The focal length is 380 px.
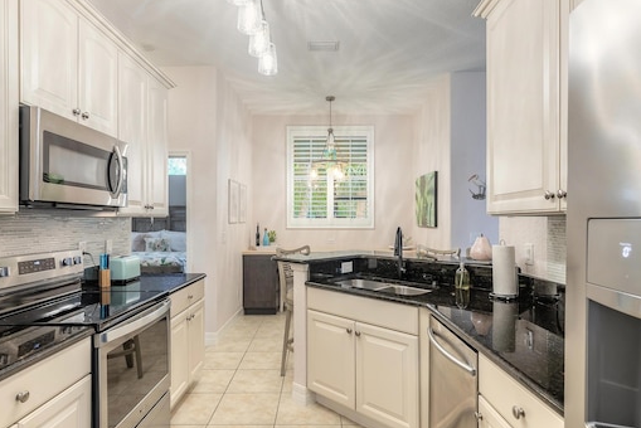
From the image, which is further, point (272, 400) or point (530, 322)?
point (272, 400)

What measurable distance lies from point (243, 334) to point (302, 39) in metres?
3.17

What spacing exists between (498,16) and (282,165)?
14.8ft

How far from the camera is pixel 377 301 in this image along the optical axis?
2191 mm

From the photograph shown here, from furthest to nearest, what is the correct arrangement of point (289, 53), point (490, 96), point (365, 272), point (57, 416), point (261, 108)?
point (261, 108) > point (289, 53) > point (365, 272) > point (490, 96) > point (57, 416)

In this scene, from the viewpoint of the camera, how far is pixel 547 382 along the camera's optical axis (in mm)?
1031

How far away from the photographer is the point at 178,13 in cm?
300

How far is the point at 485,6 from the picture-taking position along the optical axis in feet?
6.43

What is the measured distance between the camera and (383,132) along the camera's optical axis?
6.13 m

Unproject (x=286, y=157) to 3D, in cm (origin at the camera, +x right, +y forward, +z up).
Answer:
(-55, 612, 90)

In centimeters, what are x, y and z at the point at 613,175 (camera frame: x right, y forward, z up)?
(48, 63, 6)

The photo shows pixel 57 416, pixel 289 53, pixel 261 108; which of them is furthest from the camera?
pixel 261 108

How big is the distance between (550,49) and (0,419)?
7.32 ft

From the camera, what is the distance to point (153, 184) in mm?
2908

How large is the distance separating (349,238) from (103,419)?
15.5 feet

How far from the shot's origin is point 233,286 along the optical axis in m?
4.81

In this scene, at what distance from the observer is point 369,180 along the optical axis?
6.14 m

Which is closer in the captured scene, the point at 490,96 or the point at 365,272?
the point at 490,96

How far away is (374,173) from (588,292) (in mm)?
5531

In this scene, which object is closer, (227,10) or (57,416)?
(57,416)

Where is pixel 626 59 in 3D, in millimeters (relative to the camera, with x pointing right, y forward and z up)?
(486, 610, 245)

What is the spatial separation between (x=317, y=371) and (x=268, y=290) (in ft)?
8.60

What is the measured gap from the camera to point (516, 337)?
4.65 ft
